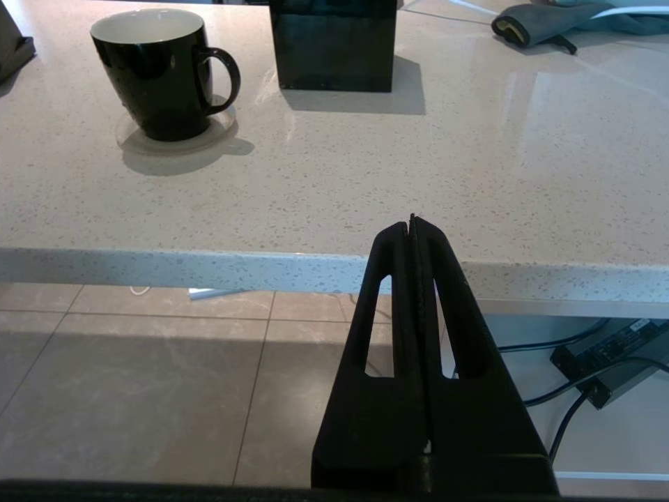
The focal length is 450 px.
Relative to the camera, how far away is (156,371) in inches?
50.82

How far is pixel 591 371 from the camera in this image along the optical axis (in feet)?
1.960

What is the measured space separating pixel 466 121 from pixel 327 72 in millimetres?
156

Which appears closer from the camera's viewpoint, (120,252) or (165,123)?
(120,252)

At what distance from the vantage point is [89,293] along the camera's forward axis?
1486 mm

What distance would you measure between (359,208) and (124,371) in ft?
3.897

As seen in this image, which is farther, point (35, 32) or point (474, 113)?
point (35, 32)

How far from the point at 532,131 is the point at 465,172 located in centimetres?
10.2

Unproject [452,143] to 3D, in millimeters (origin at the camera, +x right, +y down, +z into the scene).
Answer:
(109, -99, 403)

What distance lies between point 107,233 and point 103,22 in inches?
7.28

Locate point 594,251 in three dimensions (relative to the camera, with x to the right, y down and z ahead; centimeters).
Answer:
(18.9, 0.0, 30.9)

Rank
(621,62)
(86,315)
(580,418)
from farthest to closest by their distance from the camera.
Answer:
(86,315) > (580,418) > (621,62)

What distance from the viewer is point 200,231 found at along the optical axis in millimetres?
335

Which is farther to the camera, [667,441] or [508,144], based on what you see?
[667,441]

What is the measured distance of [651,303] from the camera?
323mm

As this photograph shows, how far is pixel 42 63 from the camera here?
54.8 centimetres

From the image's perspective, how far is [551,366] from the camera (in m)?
0.651

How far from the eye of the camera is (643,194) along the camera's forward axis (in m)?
0.351

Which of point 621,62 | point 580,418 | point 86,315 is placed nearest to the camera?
point 621,62

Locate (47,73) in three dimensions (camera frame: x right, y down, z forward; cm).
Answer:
(-32.3, -20.0, 53.0)

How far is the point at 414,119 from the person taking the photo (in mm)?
435

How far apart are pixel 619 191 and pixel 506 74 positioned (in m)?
0.216

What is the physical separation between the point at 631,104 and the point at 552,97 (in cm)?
8.5
